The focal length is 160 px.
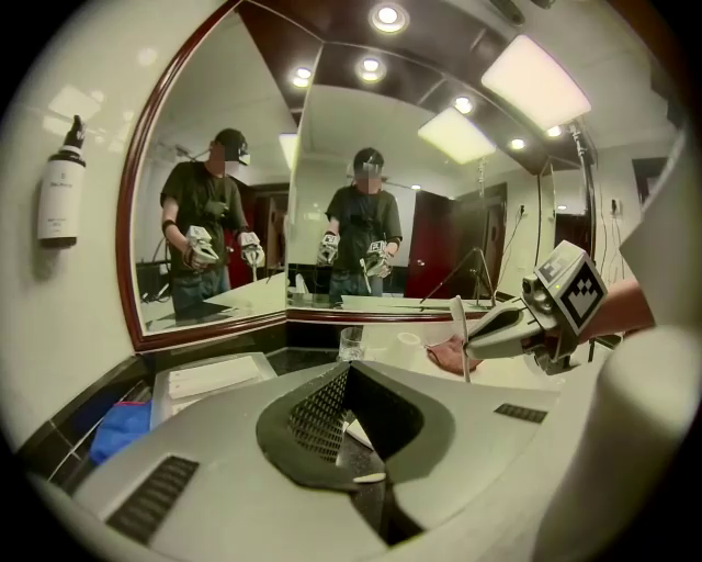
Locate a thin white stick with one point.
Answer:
(462, 343)

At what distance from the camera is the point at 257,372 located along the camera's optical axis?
306 mm

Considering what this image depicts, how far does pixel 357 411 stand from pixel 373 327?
42.3 centimetres

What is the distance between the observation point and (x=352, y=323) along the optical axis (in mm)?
487

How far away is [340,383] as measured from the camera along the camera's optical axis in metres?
0.09

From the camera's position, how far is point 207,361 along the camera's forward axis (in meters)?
0.29

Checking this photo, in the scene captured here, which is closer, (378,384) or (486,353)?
(378,384)

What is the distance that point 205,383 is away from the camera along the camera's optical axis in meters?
0.23

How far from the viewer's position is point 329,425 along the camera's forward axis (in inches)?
2.98

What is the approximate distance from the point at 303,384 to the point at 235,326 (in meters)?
0.38

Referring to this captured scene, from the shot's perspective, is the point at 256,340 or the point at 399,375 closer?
the point at 399,375

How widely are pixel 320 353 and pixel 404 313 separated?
0.962 feet

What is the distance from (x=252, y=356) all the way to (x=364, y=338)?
0.33 meters

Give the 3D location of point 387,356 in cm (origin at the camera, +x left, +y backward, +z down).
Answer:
(-11.7, -43.3, 22.0)

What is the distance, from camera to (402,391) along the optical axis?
65 millimetres

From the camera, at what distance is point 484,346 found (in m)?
0.16

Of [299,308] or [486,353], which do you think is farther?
[299,308]

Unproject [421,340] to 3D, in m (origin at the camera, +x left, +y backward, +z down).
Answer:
(-0.269, -0.538, 0.224)
